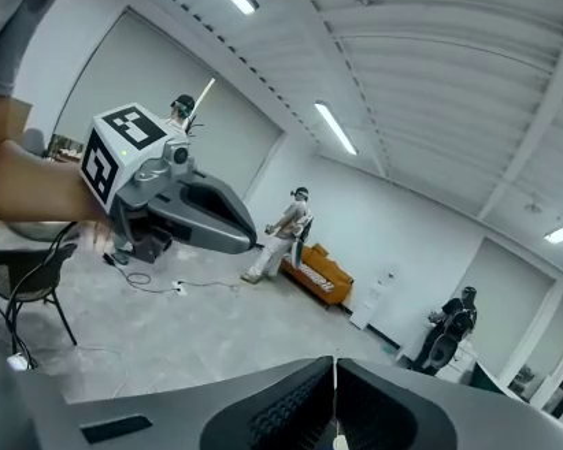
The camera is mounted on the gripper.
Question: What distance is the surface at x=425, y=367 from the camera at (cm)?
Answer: 193.3

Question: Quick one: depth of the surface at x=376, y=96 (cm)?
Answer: 206.3

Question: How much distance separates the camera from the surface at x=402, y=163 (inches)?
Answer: 120.1

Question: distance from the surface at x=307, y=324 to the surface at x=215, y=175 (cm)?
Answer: 300.8

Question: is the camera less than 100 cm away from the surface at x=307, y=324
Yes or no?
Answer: No.

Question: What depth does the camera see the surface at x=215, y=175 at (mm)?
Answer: 3879

